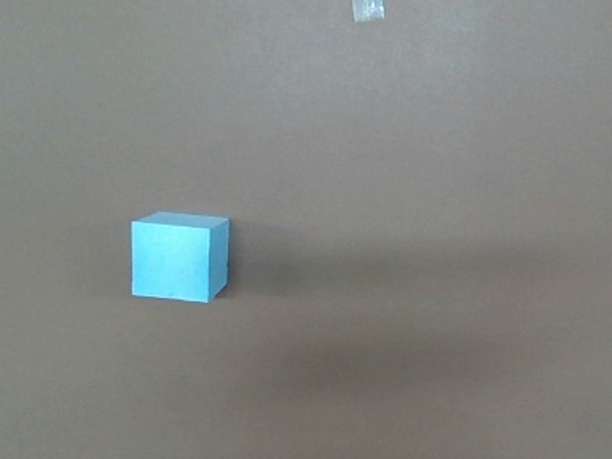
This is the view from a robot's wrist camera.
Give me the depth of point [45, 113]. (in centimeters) 54.5 cm
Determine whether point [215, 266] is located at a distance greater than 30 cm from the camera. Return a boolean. True
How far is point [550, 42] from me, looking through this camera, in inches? 18.9 in
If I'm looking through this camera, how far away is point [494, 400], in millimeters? 540 mm
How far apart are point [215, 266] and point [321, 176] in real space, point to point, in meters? 0.114 m
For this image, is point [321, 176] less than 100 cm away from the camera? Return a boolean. True
